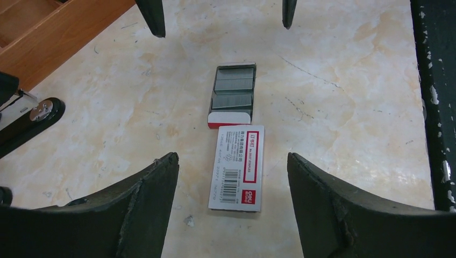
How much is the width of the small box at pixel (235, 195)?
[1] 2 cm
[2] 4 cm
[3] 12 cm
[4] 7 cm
2
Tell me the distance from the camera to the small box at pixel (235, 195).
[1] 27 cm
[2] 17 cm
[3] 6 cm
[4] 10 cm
2
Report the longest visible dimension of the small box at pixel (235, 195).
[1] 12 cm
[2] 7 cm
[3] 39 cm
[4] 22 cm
2
